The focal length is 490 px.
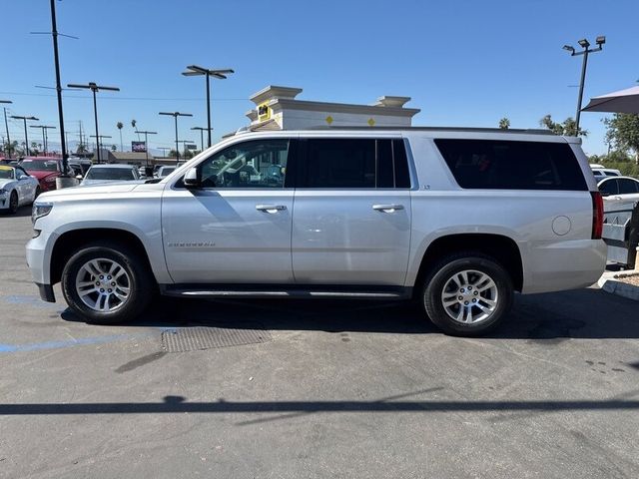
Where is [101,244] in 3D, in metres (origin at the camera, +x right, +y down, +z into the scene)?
(-2.16, 0.05, 4.86)

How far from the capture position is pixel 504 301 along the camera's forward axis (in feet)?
15.6

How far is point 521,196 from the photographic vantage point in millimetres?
4648

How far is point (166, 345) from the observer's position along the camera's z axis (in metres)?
4.49

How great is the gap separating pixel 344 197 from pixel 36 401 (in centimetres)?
296

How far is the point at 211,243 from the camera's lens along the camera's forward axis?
4.71m

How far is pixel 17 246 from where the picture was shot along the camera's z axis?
950cm

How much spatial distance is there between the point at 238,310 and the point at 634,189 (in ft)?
46.5

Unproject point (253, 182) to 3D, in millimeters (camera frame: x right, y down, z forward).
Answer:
(-649, -561, 4797)

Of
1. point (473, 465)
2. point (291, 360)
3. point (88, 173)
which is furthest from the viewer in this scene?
point (88, 173)

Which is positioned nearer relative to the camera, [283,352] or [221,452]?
[221,452]

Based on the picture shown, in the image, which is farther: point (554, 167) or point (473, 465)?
point (554, 167)

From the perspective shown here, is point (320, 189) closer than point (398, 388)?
No

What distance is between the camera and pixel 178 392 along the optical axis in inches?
141

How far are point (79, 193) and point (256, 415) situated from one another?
301 cm

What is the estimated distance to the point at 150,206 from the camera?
473cm

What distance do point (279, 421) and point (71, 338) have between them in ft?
8.28

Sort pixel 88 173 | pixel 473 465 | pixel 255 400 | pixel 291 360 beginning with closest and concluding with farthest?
pixel 473 465
pixel 255 400
pixel 291 360
pixel 88 173

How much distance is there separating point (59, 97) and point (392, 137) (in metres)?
17.9

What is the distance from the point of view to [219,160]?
15.8 feet

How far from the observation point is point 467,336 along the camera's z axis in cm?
486

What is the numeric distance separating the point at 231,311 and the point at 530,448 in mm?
3460

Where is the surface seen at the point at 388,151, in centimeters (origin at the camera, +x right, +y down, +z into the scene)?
(68, -86, 480)
